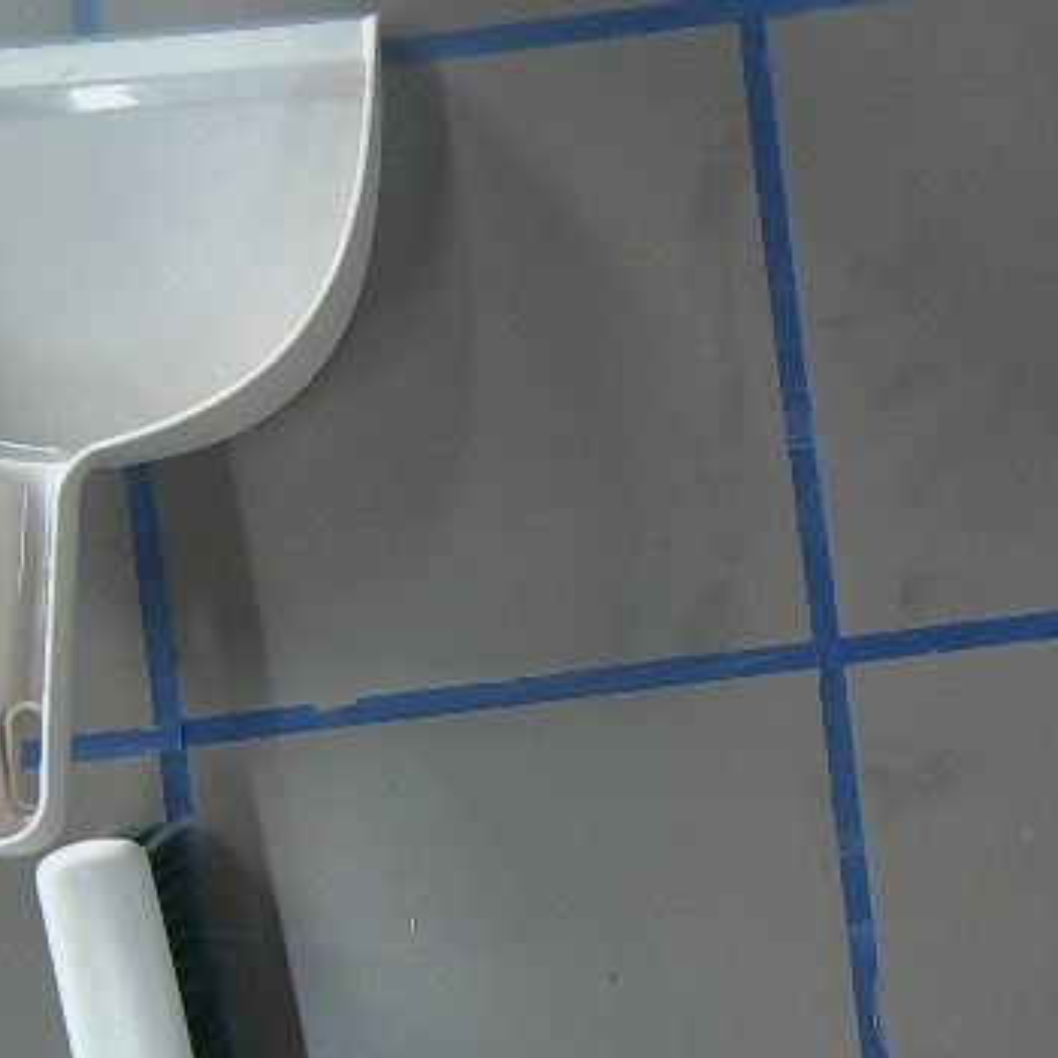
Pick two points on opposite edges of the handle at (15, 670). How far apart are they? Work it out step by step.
True size ≈ 12.9 cm
Endpoints: (8, 854), (24, 465)
Size in pixels = sqrt((24 - 8)^2 + (854 - 465)^2) = 389 px
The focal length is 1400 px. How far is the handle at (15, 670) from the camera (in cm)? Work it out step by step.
Depth = focal length * true size / size in pixels = 1400 * 12.9 / 389 = 46.4 cm
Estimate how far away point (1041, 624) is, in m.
0.516
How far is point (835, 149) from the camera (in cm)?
51.2
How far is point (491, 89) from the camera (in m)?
0.511
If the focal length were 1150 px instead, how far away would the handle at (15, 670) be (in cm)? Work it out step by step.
Depth = focal length * true size / size in pixels = 1150 * 12.9 / 389 = 38.1 cm
